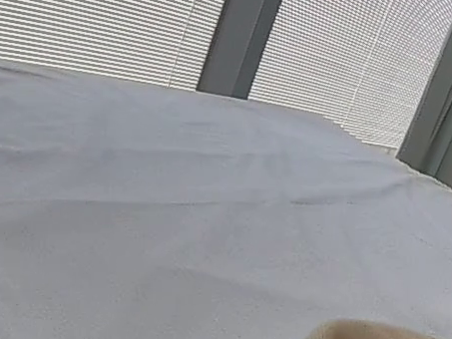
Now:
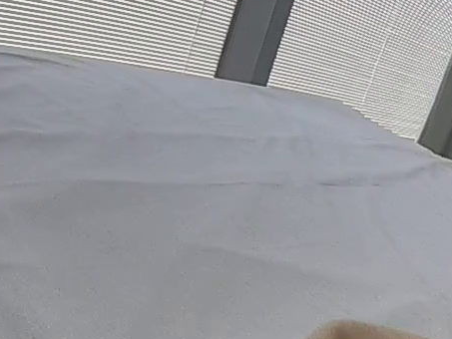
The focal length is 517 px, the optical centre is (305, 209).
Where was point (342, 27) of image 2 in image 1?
[324, 41]
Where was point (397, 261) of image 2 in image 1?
[363, 282]
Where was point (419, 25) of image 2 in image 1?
[401, 40]
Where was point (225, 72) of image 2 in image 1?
[206, 83]
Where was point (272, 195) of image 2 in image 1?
[244, 215]
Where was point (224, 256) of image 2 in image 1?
[191, 277]
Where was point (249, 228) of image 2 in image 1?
[218, 249]
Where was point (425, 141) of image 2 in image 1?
[404, 154]
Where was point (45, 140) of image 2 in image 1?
[23, 157]
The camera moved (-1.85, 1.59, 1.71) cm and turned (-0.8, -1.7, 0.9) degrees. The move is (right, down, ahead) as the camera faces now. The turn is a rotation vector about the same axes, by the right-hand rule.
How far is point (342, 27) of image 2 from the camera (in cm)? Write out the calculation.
Match in image 1: (324, 41)
Lens distortion: too large to triangulate
Depth by eye: about 167.2 cm
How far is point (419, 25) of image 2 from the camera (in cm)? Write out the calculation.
Match in image 1: (401, 40)
Lens distortion: too large to triangulate
Depth by eye: about 190.2 cm
